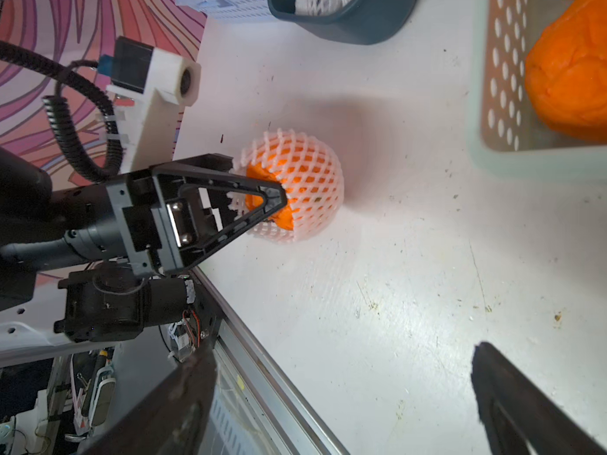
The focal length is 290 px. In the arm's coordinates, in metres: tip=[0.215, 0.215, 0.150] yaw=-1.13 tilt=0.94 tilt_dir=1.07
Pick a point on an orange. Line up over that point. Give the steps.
Orange: at (258, 172)
Spot straight below the gripper: (478, 314)
Offset right in the picture ≈ -0.112 m
Offset up in the picture ≈ 0.090 m
Picture right, in the arm's axes = (cos(yaw), sin(yaw)) = (cos(-1.13), sin(-1.13)) = (0.427, -0.904)
Picture up, in the arm's axes = (-sin(yaw), cos(yaw)) = (0.904, 0.427)
Move = offset right × picture right + offset up × picture up = -0.112 × (0.427, -0.904) + 0.090 × (0.904, 0.427) = (0.034, 0.140) m
Target = tip + move = (0.215, 0.215) + (0.034, 0.140) = (0.249, 0.355) m
Length of the move = √(0.034² + 0.140²) = 0.144 m
Lined up before moving (within 0.02 m)? 0.144 ≥ 0.02, so no
